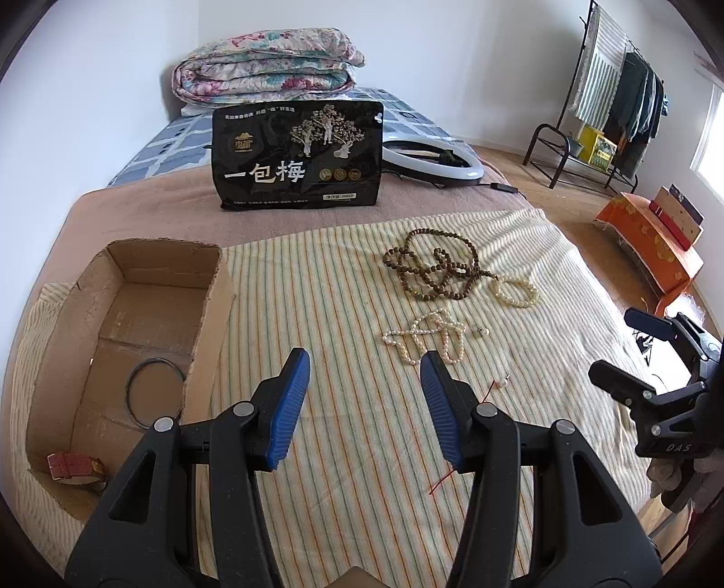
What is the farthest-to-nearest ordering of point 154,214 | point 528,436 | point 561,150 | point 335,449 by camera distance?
point 561,150 → point 154,214 → point 335,449 → point 528,436

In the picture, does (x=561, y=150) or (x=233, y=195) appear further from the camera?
(x=561, y=150)

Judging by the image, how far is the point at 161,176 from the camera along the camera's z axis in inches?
16.35

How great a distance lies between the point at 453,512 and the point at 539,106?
94.43 inches

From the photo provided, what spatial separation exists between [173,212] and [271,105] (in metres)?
0.22

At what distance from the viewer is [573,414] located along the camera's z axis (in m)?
0.21

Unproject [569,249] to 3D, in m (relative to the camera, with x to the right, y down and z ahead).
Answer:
(0.367, -0.063, 0.394)

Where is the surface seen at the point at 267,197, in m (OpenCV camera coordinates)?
(-0.133, -0.121, 0.359)

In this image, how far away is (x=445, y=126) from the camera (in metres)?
1.60

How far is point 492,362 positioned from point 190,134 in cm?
93.6

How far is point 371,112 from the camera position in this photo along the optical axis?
1.057ft

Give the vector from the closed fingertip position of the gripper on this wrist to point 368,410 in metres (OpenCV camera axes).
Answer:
(0.005, 0.065, 0.077)

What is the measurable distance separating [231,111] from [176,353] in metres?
0.30

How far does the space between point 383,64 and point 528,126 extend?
1.24 m

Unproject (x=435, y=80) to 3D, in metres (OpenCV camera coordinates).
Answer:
(0.446, -1.255, 1.328)

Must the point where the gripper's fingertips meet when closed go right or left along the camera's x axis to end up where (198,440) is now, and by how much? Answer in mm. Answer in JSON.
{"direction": "left", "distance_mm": 50}

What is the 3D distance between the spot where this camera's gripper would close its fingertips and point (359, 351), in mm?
114

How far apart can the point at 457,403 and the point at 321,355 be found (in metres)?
0.17

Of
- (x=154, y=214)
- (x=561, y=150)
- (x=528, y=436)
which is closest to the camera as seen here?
(x=528, y=436)

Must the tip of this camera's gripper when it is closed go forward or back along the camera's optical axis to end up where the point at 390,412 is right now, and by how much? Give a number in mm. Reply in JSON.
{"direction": "forward", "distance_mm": 78}

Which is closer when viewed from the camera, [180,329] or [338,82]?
[180,329]

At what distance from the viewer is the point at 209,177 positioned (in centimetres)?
41.7

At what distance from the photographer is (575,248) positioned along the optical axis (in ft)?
1.34

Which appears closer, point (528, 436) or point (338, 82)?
point (528, 436)

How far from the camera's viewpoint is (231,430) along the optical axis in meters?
0.07

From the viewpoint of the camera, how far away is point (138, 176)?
450mm

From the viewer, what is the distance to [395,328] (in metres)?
0.26
